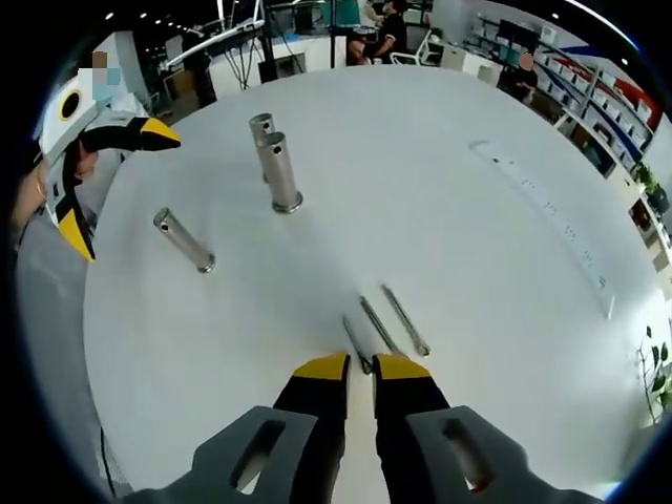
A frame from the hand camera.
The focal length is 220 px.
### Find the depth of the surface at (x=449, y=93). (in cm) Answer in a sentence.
The depth is 36.1 cm.

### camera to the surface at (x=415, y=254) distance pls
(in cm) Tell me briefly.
Depth: 15.9 cm.

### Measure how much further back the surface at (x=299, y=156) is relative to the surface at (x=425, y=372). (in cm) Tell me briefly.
Just about 13.3 cm.

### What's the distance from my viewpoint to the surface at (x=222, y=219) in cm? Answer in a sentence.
The surface at (x=222, y=219) sits about 17.4 cm away.

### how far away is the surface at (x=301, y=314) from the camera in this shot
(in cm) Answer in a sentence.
It's roughly 13.6 cm from the lens.

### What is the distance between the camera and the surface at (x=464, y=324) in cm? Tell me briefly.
Depth: 13.2 cm.

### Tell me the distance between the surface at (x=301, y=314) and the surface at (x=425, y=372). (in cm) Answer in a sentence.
My estimate is 8.4 cm.

